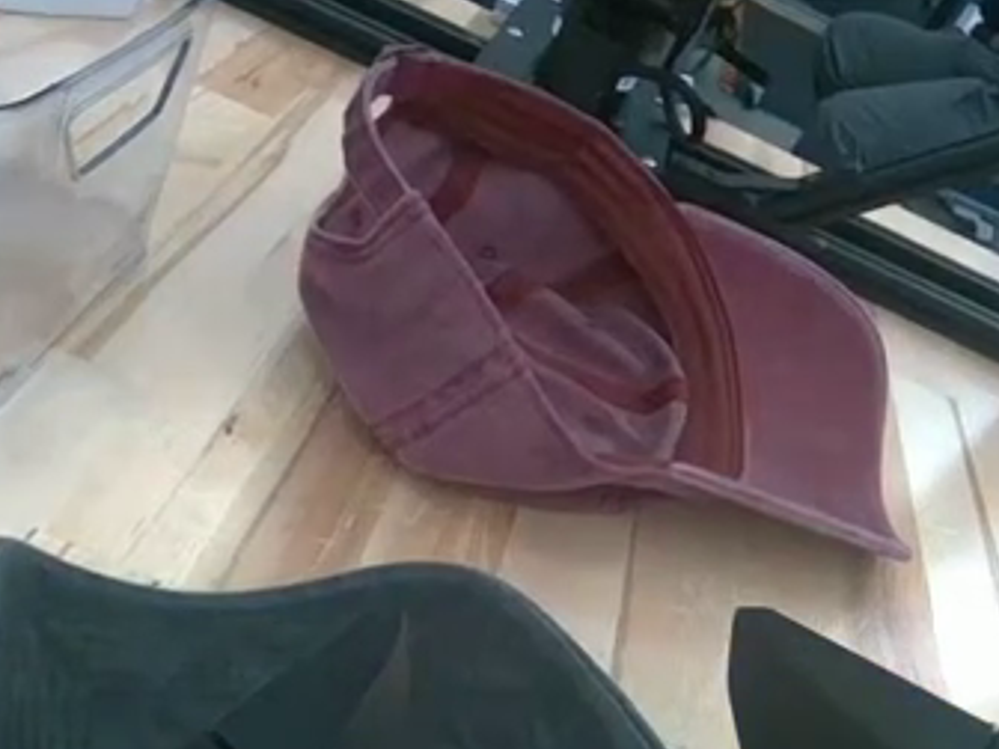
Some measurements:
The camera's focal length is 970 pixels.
Q1. Sideways adjustment for the maroon hat seen at (590, 346)?
A1. right by 3.4 centimetres

Q2. Along the tool's pointing axis, how far past the tip is the maroon hat seen at (590, 346)?
A2. 33.0 centimetres

